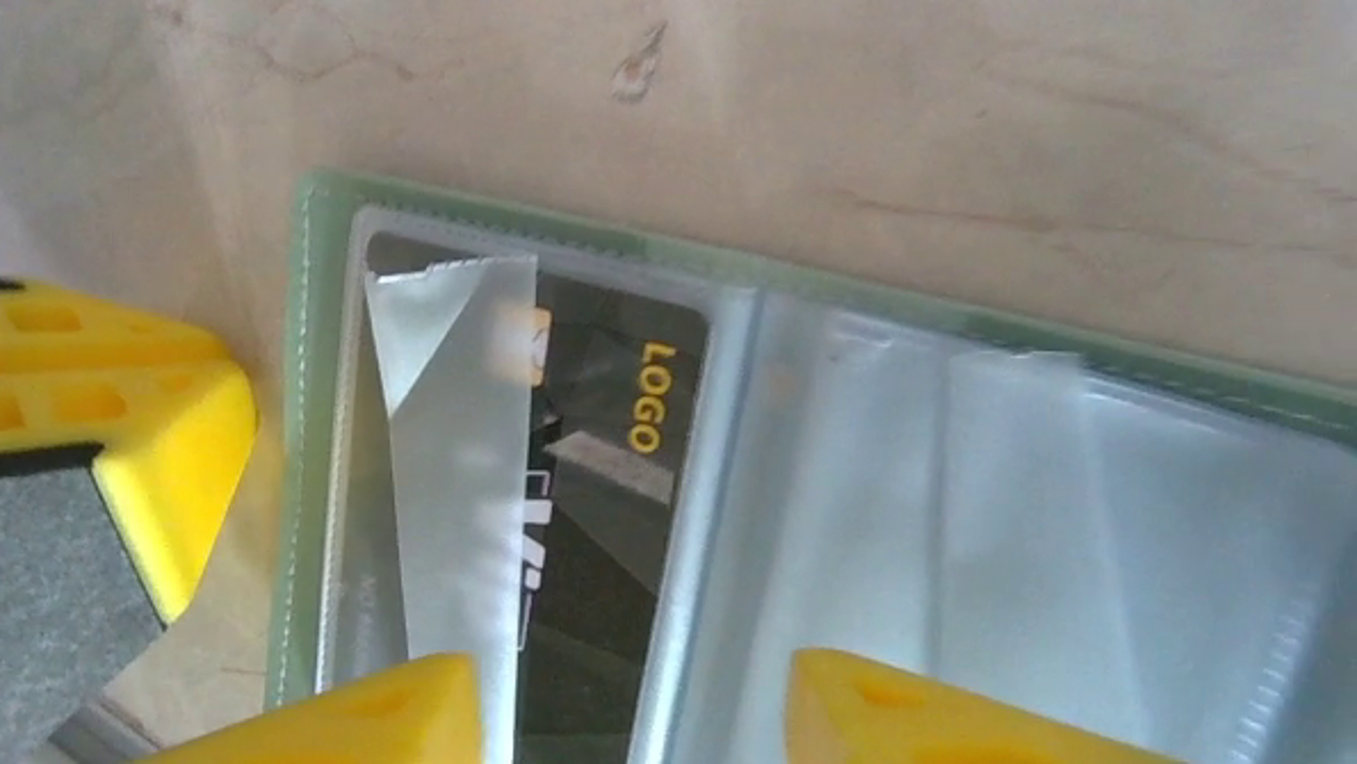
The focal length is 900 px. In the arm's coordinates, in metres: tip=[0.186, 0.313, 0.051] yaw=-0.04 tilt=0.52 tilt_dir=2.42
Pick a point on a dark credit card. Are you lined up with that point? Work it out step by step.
Dark credit card: pixel (607, 566)
Spot straight below the gripper: (722, 590)
Error right in the picture ~ -0.017 m
Error up in the picture ~ 0.001 m
Picture right, in the arm's axes = (cos(yaw), sin(yaw)) = (cos(-0.04), sin(-0.04)) = (0.999, -0.040)
Picture up, in the arm's axes = (-sin(yaw), cos(yaw)) = (0.040, 0.999)
Move = error right * picture right + error up * picture up = -0.017 * (0.999, -0.040) + 0.001 * (0.040, 0.999) = (-0.017, 0.002) m
Target = tip + move = (0.186, 0.313) + (-0.017, 0.002) = (0.169, 0.315) m
Length of the move = sqrt((-0.017)**2 + 0.002**2) = 0.017 m
Lined up (within 0.02 m)? 0.017 < 0.02, so yes
